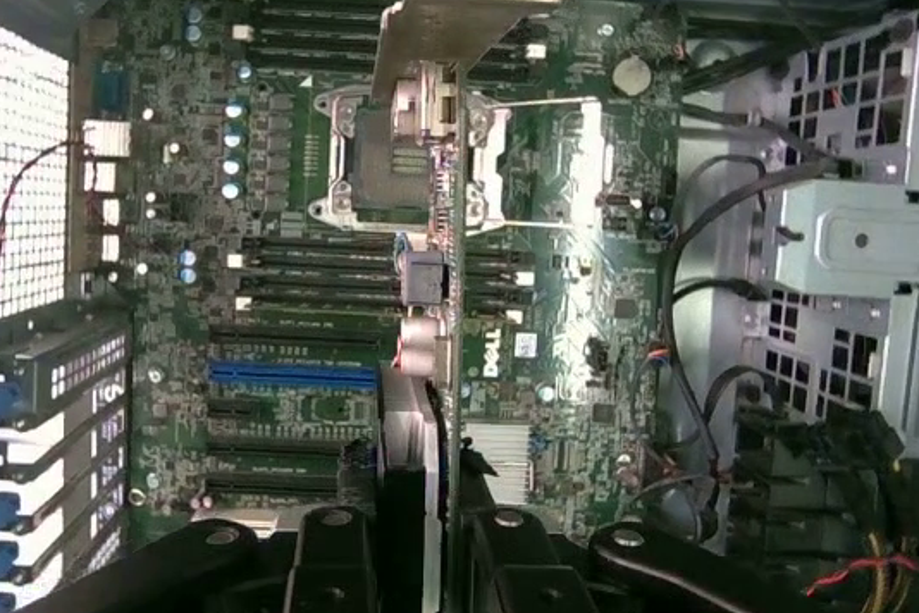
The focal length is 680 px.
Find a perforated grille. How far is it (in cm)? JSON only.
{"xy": [26, 105], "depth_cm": 27.5}
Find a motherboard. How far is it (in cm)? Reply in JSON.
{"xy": [271, 193], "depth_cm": 35.4}
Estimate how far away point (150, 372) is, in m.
0.363
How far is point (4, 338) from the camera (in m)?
0.265
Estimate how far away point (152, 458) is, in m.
0.367
